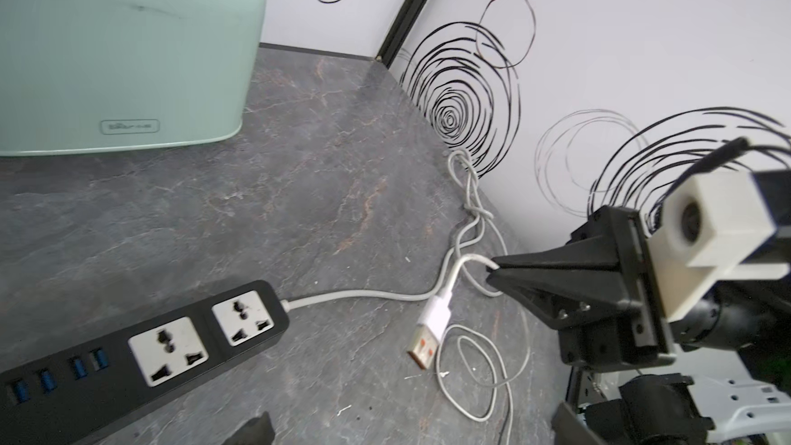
end effector tip to the black power strip seen at [66, 399] distance:
8 inches
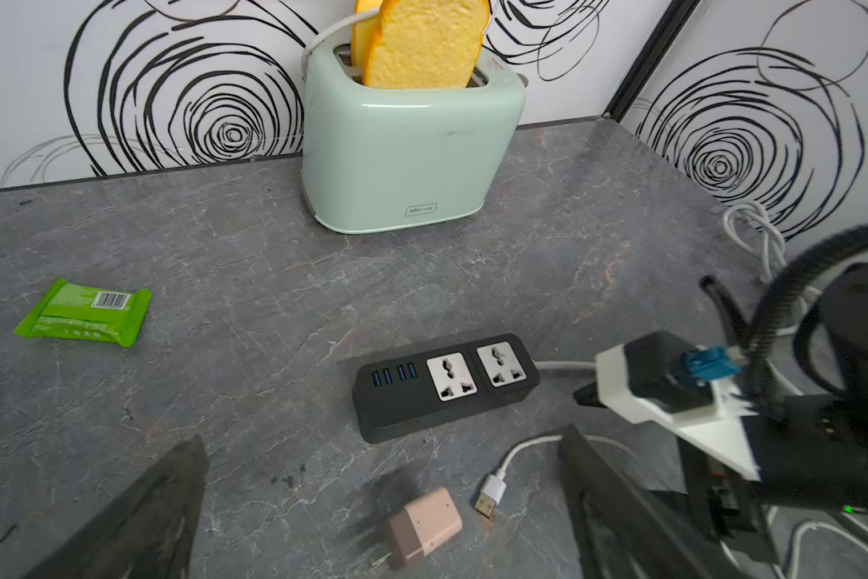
end effector tip to the black power strip seen at [426, 389] distance:
9 inches
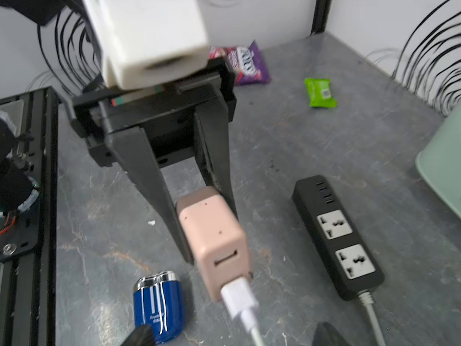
end effector tip to the power strip seen at [356, 273] distance:
10 inches
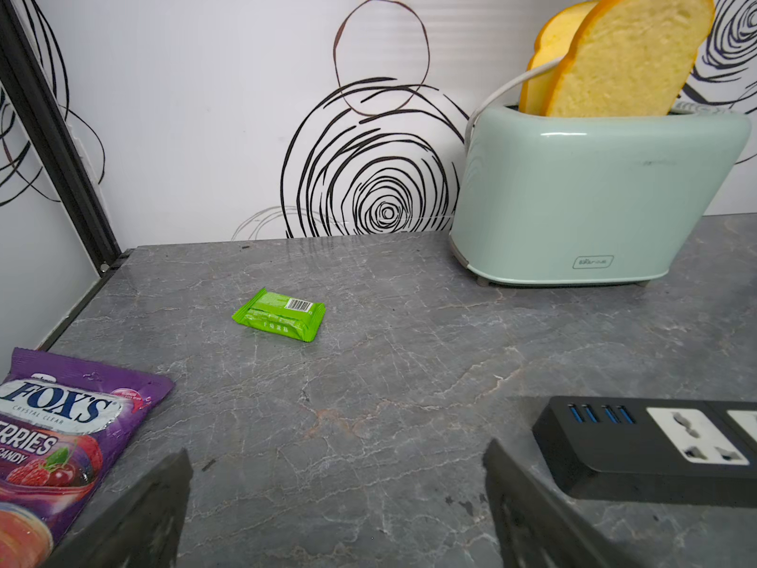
end effector tip to the black power strip seen at [698, 452] distance:
9 inches
